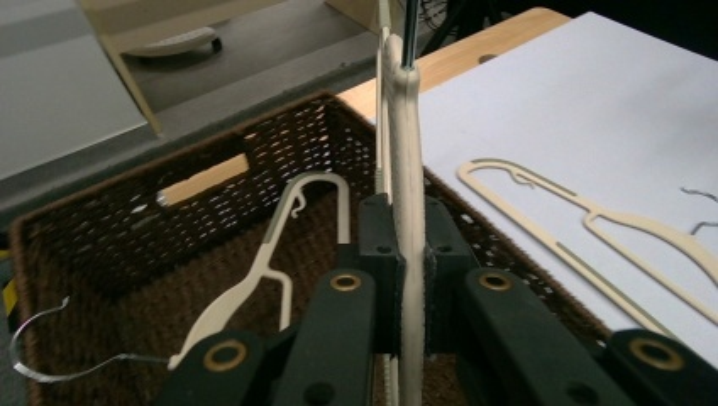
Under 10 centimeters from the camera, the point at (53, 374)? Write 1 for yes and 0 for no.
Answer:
0
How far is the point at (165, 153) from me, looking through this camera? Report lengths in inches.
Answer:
Approximately 53.0 inches.
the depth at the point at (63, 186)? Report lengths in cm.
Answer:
124.6 centimeters or so.
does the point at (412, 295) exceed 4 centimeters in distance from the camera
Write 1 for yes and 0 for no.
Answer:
1
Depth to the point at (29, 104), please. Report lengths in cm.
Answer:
About 107.5 centimeters.
